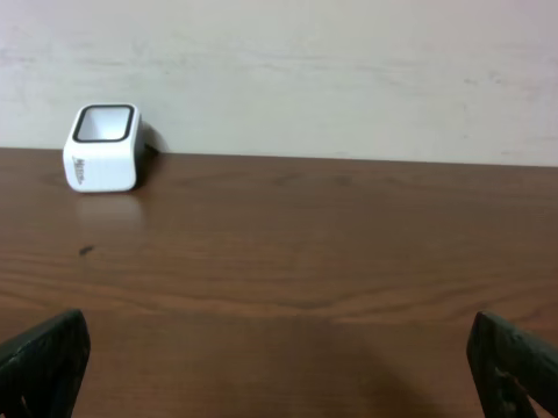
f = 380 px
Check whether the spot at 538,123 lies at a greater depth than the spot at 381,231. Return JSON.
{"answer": true}
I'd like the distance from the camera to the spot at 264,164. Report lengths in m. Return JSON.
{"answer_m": 0.583}
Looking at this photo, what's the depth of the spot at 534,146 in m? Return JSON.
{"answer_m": 0.595}
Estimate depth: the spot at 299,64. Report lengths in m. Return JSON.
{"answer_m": 0.542}
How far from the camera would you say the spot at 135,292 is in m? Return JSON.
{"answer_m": 0.340}
